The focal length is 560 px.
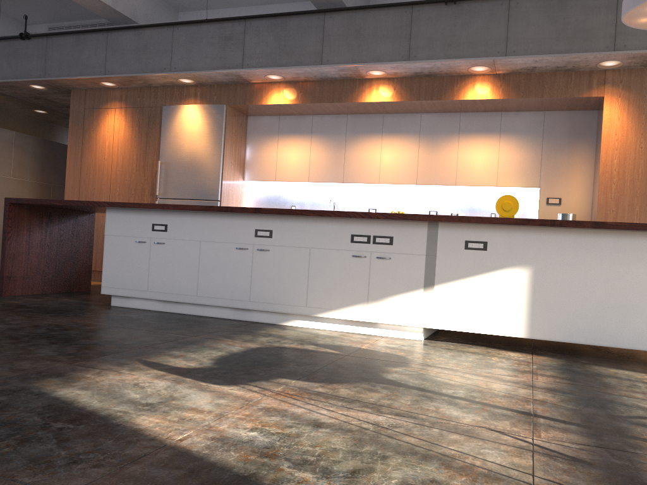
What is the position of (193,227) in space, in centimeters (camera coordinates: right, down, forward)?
(-136, -24, 491)

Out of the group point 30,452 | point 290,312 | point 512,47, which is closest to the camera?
point 30,452

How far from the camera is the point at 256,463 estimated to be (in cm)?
166

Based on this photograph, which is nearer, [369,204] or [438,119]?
[438,119]

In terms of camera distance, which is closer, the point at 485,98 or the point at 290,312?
the point at 290,312

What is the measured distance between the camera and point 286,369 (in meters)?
2.99

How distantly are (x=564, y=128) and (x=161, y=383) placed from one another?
18.2 ft

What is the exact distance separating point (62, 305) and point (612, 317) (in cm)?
455

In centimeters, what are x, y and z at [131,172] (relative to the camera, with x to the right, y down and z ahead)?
(-296, -113, 768)

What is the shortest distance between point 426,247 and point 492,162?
114 inches

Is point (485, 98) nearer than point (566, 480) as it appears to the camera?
No

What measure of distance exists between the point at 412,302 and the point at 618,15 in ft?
11.6

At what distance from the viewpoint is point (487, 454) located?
1869 mm

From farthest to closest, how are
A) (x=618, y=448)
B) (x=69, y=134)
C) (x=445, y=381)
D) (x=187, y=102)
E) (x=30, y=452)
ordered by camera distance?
(x=69, y=134), (x=187, y=102), (x=445, y=381), (x=618, y=448), (x=30, y=452)

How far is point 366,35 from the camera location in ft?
20.1

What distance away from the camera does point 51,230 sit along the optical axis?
5932 mm

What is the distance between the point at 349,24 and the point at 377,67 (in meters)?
0.56

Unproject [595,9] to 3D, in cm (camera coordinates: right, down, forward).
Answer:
(240, -237, 541)

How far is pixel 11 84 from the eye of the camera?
793 cm

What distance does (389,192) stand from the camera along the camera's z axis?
7.34m

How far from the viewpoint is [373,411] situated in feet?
7.51

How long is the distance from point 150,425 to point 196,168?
5751mm

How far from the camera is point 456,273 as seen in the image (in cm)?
419
